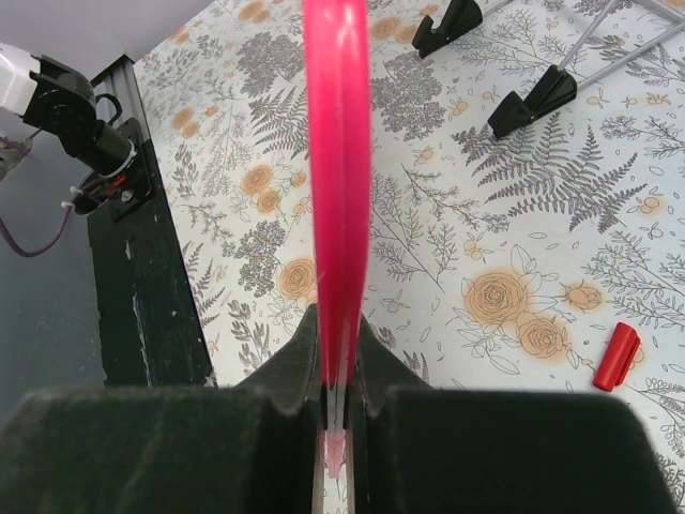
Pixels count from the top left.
distance pixel [399, 256] and pixel [547, 290]
Answer in cm.
11.5 centimeters

Give the depth of pixel [634, 253] relative to the camera. Answer in cm.
27.8 centimeters

how far between pixel [567, 23] and pixel [121, 283]
Answer in cm.
53.8 centimeters

So how far away from us is pixel [297, 196] in this picture? Answer in cm.
43.0 centimeters

What's the spatial distance between pixel [297, 196] and pixel [103, 109]? Answer in cm.
48.5 centimeters

depth of pixel [121, 283] relative to pixel [399, 256], how much more
Answer in cm.
13.5 centimeters

